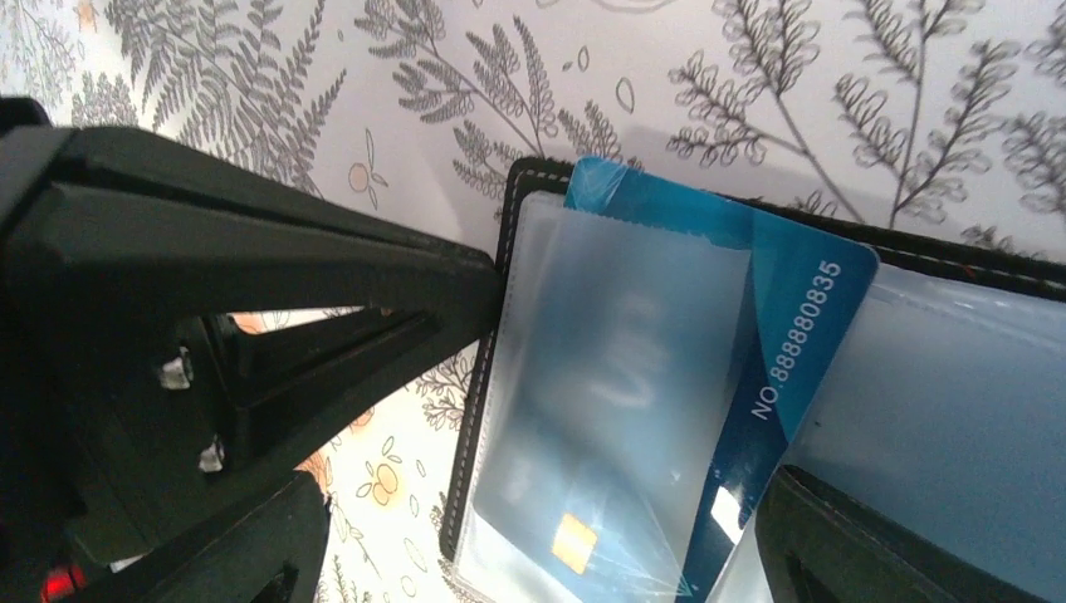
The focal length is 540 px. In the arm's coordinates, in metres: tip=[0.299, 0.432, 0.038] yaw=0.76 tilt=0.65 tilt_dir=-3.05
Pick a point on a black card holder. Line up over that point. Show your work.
Black card holder: at (949, 260)
Spot straight below the gripper: (593, 466)
Error right in the image ~ 0.058 m
Error up in the image ~ 0.041 m
Image right, in the arm's axes = (cos(yaw), sin(yaw)) = (cos(0.76), sin(0.76)) = (0.725, 0.689)
Image up, in the arm's axes = (-sin(yaw), cos(yaw)) = (-0.689, 0.725)
Move = error right * image right + error up * image up = 0.058 * (0.725, 0.689) + 0.041 * (-0.689, 0.725) = (0.014, 0.070) m
New position = tip + move = (0.299, 0.432) + (0.014, 0.070) = (0.313, 0.502) m
Distance to move = sqrt(0.014**2 + 0.070**2) = 0.071 m
Lined up before the move (within 0.02 m)? 0.071 >= 0.02, so no
